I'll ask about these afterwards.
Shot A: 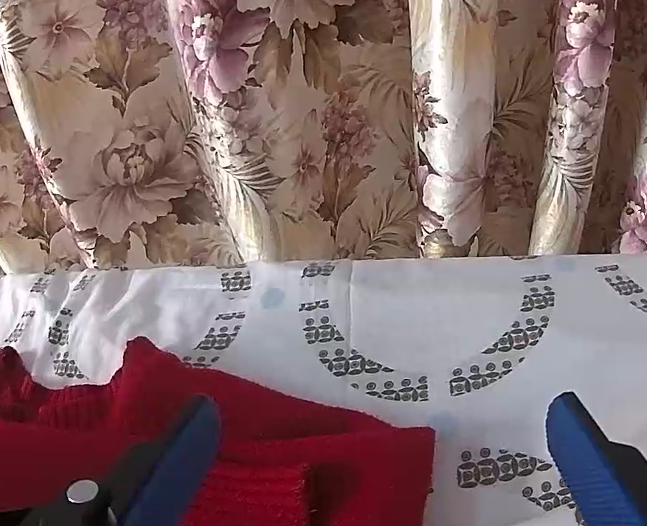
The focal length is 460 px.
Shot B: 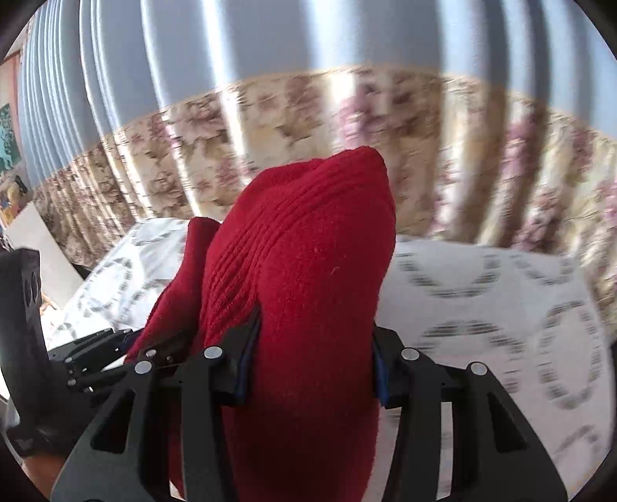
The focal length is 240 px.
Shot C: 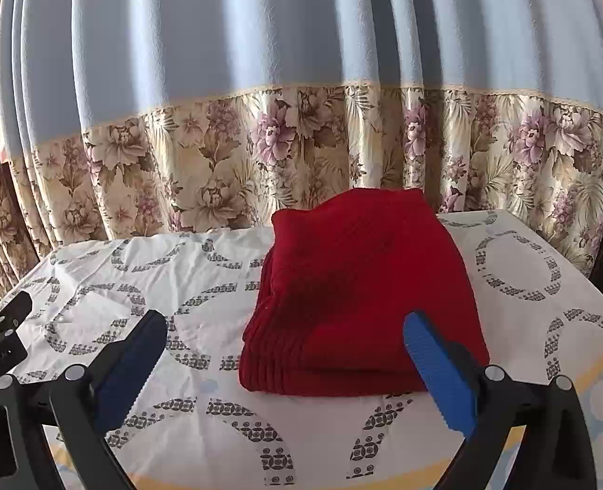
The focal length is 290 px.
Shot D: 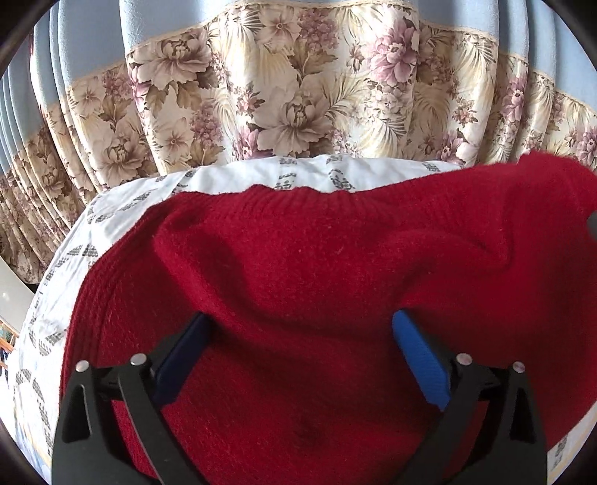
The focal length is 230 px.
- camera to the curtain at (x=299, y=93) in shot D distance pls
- Estimated at 14.3 inches.
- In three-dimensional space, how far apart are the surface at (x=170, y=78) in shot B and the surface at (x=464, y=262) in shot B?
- Estimated: 28.6 inches.
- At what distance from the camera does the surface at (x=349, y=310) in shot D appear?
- Its depth is about 4.0 inches.
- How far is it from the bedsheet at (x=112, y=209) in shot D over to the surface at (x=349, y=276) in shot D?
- About 13.1 inches.
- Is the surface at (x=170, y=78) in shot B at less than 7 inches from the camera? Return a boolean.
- False
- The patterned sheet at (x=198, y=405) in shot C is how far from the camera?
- Its depth is about 8.6 inches.
